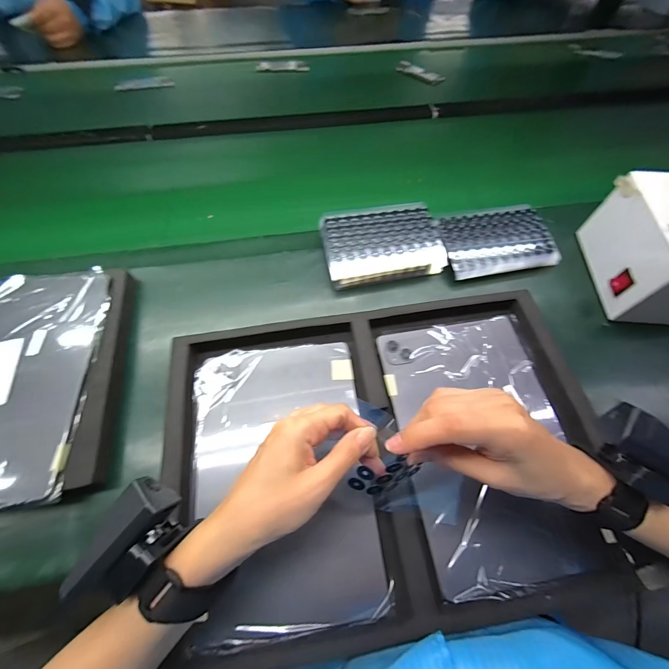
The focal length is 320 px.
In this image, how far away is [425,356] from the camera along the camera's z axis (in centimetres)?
37.0

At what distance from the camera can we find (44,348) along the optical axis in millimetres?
360

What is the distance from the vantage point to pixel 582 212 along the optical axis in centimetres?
46.3

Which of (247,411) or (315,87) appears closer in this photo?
(247,411)

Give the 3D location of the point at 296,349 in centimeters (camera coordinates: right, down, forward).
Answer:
(-4.4, 1.8, 37.5)

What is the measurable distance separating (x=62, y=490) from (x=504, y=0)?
1.549 m

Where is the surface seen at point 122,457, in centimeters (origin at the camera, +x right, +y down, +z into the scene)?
(-22.5, 13.1, 34.1)

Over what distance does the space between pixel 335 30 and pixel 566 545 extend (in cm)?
137.6

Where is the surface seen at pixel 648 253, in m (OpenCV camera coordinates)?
(0.357, -0.092, 0.365)

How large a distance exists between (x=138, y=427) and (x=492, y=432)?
14.30 inches

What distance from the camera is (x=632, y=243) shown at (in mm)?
384

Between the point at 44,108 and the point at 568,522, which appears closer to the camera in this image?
the point at 568,522

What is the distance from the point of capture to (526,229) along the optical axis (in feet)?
1.487

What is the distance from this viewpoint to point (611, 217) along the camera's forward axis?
41.4 cm

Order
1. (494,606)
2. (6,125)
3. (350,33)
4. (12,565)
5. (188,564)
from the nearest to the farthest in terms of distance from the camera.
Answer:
(188,564) < (494,606) < (12,565) < (6,125) < (350,33)

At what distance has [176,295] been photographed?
423mm

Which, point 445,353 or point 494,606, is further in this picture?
point 445,353

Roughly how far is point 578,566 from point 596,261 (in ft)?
1.214

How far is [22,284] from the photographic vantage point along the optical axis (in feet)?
1.327

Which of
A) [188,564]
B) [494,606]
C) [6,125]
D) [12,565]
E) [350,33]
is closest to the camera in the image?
[188,564]

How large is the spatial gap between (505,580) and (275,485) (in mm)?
232

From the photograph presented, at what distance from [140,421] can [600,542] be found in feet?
1.574

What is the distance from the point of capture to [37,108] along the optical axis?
749 mm
